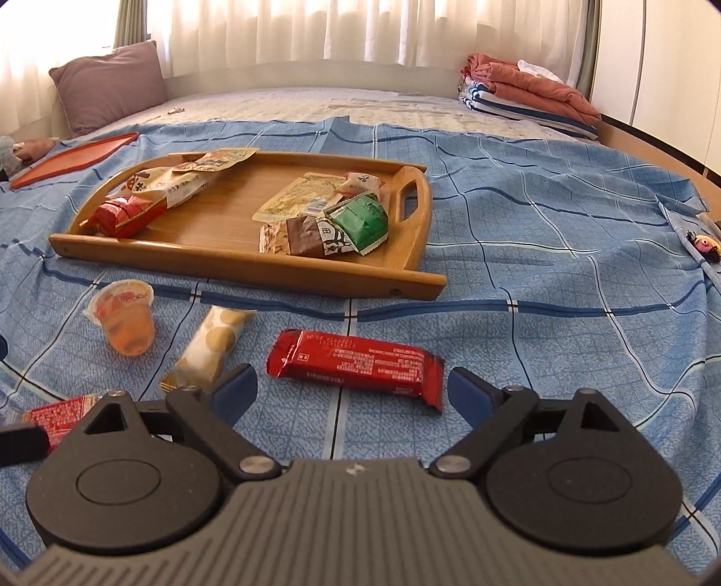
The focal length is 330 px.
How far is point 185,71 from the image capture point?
4.299 feet

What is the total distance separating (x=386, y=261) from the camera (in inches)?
9.64

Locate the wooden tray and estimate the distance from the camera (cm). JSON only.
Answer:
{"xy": [215, 227], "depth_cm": 28.0}

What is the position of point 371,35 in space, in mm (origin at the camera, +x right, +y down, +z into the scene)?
(65, -1118, 1190)

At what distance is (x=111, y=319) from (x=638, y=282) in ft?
1.436

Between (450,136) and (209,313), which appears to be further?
(450,136)

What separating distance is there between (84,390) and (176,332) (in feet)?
0.240

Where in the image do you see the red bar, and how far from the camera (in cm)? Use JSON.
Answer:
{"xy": [353, 362], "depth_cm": 16.5}

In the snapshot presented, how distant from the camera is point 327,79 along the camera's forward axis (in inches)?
53.34

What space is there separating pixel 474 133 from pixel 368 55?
3.010ft

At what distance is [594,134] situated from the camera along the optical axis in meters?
0.985

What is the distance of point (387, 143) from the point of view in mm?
511

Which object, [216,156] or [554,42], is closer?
[216,156]

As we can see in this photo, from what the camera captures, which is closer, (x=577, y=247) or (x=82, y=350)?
(x=82, y=350)

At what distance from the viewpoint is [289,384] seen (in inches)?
6.59

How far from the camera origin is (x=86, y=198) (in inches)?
13.76

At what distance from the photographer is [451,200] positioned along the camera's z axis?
34.0cm

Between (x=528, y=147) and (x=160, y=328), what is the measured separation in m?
0.771

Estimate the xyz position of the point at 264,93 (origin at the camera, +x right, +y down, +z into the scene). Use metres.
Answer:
(-0.391, -0.829, 1.230)
